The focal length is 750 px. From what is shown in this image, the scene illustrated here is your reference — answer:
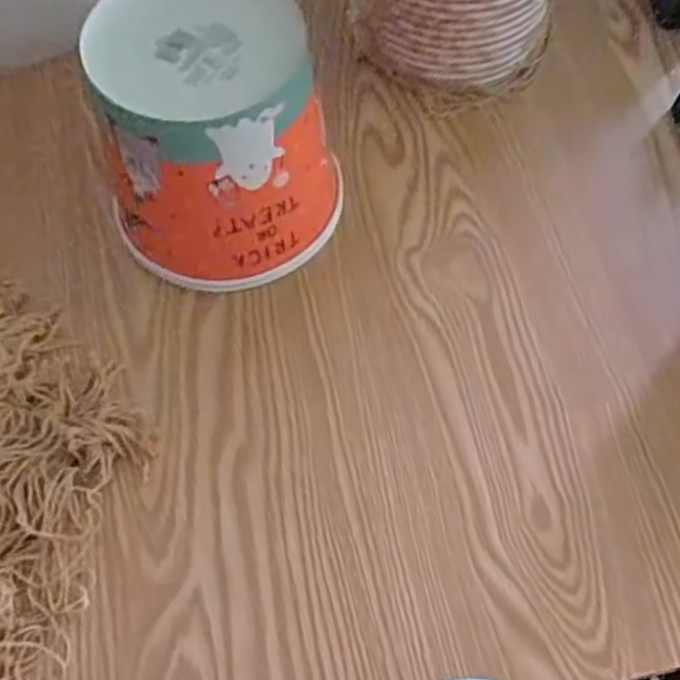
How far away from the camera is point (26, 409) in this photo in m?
0.46

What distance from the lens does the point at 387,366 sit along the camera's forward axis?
0.50 meters

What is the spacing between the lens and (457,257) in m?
0.55

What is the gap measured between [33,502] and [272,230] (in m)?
0.23

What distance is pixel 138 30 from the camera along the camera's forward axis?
461mm

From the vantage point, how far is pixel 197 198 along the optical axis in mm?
467

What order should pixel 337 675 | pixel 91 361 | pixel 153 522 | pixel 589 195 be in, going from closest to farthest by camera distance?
pixel 337 675
pixel 153 522
pixel 91 361
pixel 589 195

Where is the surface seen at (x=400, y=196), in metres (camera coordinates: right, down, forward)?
(0.046, -0.107, 0.575)

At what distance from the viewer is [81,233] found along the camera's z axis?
561mm

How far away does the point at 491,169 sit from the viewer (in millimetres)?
585

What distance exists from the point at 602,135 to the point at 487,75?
0.10 m

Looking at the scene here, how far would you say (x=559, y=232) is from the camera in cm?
55.9

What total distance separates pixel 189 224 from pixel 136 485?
0.17 metres

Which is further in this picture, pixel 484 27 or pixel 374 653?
pixel 484 27

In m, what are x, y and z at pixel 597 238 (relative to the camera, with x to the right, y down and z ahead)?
(0.191, -0.075, 0.555)

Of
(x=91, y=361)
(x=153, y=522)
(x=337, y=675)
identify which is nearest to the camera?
(x=337, y=675)

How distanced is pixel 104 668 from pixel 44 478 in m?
0.12

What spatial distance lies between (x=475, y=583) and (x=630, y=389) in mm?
171

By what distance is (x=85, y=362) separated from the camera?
50.2cm

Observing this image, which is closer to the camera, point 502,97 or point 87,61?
point 87,61

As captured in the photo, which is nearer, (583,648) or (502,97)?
(583,648)

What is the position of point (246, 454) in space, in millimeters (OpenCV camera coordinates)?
(-59, 74, 474)

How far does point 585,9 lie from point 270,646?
58.8 centimetres
